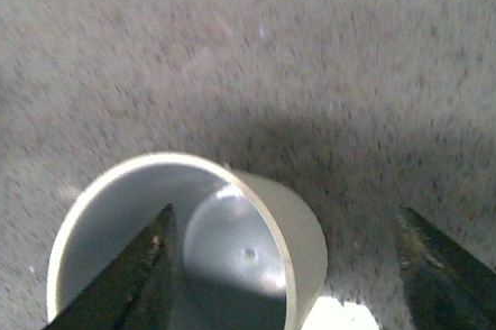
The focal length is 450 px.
<question>How far to the left or right of where the gripper is pointing is the cup seen at x=251, y=260? Answer in a sentence.</question>
<answer>The side-to-side move that centers the gripper on the cup seen at x=251, y=260 is 0.1in left.</answer>
<question>Vertically, in the gripper's view, how far is the cup seen at x=251, y=260 from the jaws' center line? Answer in a sentence.</question>
<answer>Measured in the wrist cam image, the cup seen at x=251, y=260's vertical distance from the end effector's aim line is 3.8in down.</answer>
<question>In the approach direction, what's the distance between the fingertips and the cup seen at x=251, y=260? Answer in a sentence.</question>
<answer>The forward offset of the cup seen at x=251, y=260 from the gripper's fingertips along the approach axis is 2.9in.</answer>
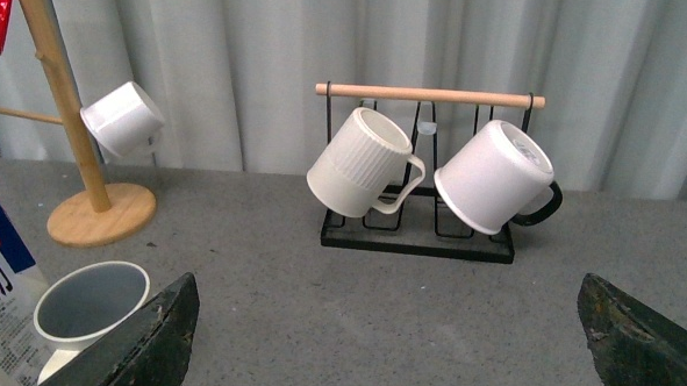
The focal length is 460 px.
<question>How far to the left or right of where the gripper is pointing is the plain white mug seen at x=499, y=172? Answer in a sentence.</question>
<answer>The side-to-side move that centers the gripper on the plain white mug seen at x=499, y=172 is 5.6in right.</answer>
<question>In the approach direction, what's the distance between the fingertips and the plain white mug seen at x=499, y=172? Answer in a sentence.</question>
<answer>The forward offset of the plain white mug seen at x=499, y=172 from the gripper's fingertips along the approach axis is 12.4in.</answer>
